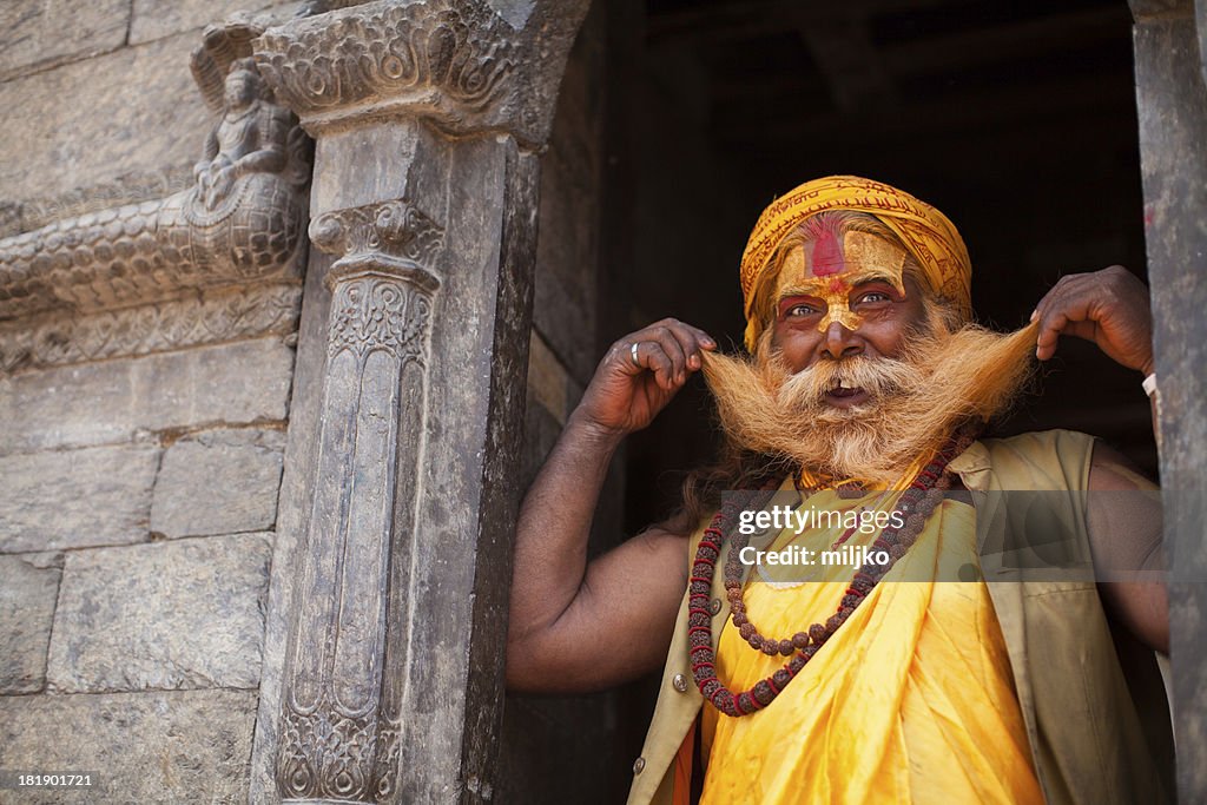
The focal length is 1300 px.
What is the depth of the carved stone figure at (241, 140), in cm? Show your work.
Opposite edges: (250, 58), (196, 222)
Physical span ~ 41.2 cm
Span in pixels = sqrt((250 - 196)**2 + (222 - 58)**2) = 173 px
Distance from the camera = focal length * physical span / span in pixels = 1300 * 41.2 / 173 = 309.6 cm
